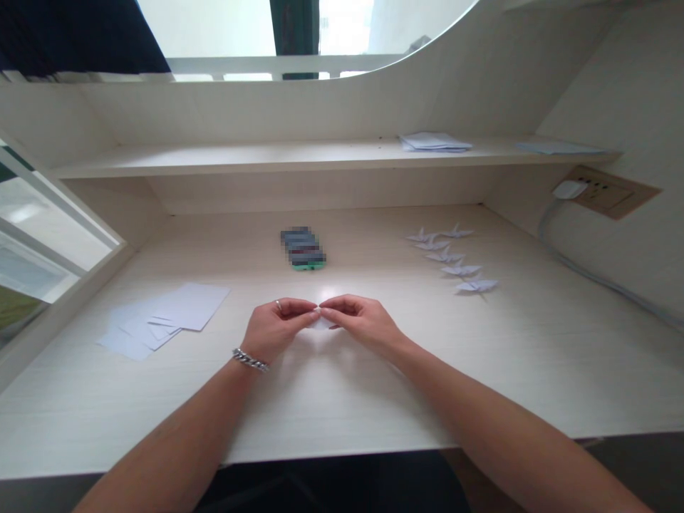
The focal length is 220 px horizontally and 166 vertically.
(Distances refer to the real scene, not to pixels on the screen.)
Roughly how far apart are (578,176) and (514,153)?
17.9 cm

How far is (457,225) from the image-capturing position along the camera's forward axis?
2.075ft

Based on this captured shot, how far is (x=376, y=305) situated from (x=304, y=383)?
0.560 ft

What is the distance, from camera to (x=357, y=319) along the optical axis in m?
0.292

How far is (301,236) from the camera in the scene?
0.533 metres

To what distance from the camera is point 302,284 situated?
1.432ft

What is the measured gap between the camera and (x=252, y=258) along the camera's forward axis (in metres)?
0.496

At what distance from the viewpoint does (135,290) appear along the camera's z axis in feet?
1.257

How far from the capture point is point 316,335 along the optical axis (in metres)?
0.351

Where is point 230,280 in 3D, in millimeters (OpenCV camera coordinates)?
(-226, 64, 430)

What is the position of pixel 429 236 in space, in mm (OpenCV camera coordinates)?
(209, -65, 580)

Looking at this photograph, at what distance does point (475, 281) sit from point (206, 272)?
53.7 cm

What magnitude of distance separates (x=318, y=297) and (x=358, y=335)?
0.142m

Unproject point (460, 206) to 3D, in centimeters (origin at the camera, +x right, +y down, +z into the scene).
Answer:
(35.7, -20.3, 74.0)

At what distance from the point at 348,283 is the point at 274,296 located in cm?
14.7

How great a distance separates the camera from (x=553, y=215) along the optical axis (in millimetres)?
565

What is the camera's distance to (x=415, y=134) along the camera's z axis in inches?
21.58

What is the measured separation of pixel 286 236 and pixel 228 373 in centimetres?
37.9
